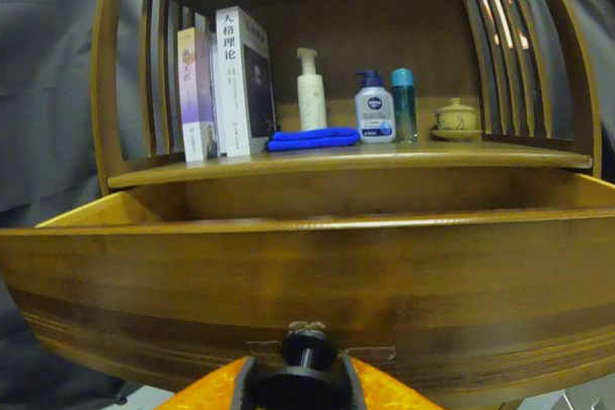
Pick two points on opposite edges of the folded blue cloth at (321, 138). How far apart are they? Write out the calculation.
Physical size ≈ 13.4 cm
Edge pixels: (266, 143), (360, 135)
Size in the image = sqrt((360 - 266)^2 + (143 - 135)^2) = 94 px
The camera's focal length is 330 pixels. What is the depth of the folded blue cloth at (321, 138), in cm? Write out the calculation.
Distance from the camera = focal length * physical size / size in the image = 330 * 13.4 / 94 = 47.0 cm
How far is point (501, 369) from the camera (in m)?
0.149
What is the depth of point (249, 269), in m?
0.147
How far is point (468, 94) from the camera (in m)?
0.520
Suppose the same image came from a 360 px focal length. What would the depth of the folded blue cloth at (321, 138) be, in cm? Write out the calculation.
Distance from the camera = focal length * physical size / size in the image = 360 * 13.4 / 94 = 51.3 cm
